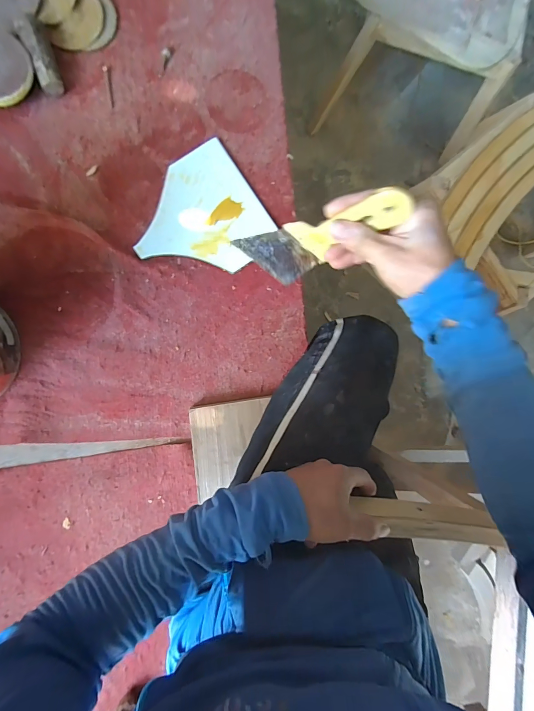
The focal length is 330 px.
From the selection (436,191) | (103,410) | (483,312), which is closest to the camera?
(483,312)

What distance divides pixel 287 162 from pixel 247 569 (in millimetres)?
570

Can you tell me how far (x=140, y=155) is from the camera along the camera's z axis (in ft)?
1.647

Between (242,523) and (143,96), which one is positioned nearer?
(242,523)

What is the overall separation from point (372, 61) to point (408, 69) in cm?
17.9

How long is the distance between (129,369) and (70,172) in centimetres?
30.6

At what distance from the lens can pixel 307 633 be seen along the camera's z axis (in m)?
0.302

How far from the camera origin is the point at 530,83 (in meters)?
1.407

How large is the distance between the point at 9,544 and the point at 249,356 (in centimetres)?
44.1

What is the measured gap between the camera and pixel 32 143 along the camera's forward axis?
1.594 feet

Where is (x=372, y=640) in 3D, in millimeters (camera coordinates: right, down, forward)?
(99, 267, 308)

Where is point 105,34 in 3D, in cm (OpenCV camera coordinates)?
(-24.3, -48.1, 49.3)

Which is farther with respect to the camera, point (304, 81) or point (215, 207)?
point (304, 81)

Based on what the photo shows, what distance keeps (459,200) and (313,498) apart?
36.67 inches

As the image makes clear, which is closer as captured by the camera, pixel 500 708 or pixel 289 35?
pixel 500 708

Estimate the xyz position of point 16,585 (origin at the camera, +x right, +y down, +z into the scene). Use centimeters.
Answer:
(-36.5, 33.6, 47.8)

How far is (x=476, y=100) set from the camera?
1.066m

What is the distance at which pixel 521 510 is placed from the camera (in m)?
0.278

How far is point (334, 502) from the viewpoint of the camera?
31.9cm

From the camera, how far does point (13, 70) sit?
454 mm

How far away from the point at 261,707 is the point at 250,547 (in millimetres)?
123

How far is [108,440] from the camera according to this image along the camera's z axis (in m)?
0.492

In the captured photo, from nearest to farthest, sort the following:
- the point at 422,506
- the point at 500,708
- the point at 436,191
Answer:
the point at 422,506 < the point at 500,708 < the point at 436,191
